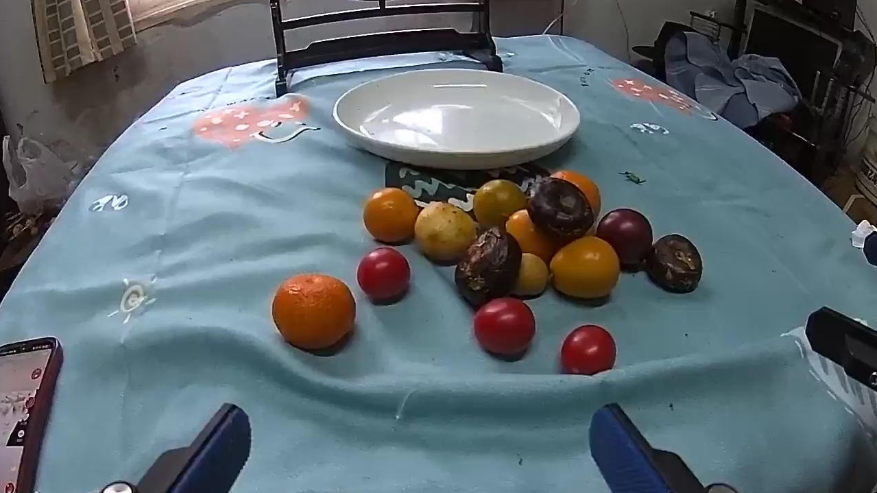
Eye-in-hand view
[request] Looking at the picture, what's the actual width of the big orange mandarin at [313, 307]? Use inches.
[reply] The big orange mandarin at [313, 307] is approximately 1.7 inches in width.
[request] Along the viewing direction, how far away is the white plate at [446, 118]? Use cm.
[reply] The depth of the white plate at [446, 118] is 44.3 centimeters.
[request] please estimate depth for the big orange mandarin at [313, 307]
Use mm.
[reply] From the lens, the big orange mandarin at [313, 307] is about 207 millimeters away.
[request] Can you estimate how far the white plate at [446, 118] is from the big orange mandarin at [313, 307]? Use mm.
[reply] The 3D distance between the big orange mandarin at [313, 307] and the white plate at [446, 118] comes to 318 millimeters.
